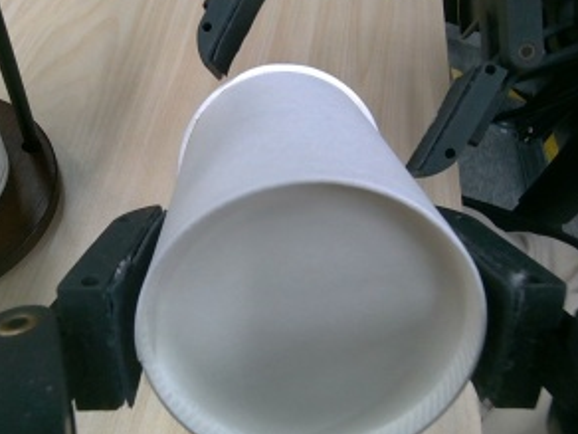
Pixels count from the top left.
The range from the camera to the point at (x=456, y=359) is 77 millimetres.
The point at (x=339, y=66) is farther from the camera than the point at (x=157, y=141) by 78 millimetres.
Of the point at (x=371, y=108) and the point at (x=105, y=282), the camera is closer to the point at (x=105, y=282).
From the lens, the point at (x=539, y=167) is about 1329 millimetres away.
The depth at the point at (x=531, y=56) is 133 millimetres.
distance from the point at (x=539, y=167) to the point at (x=105, y=282) is roughly 1482 millimetres
The distance from the point at (x=339, y=66) to the point at (x=456, y=359) is 266 millimetres.
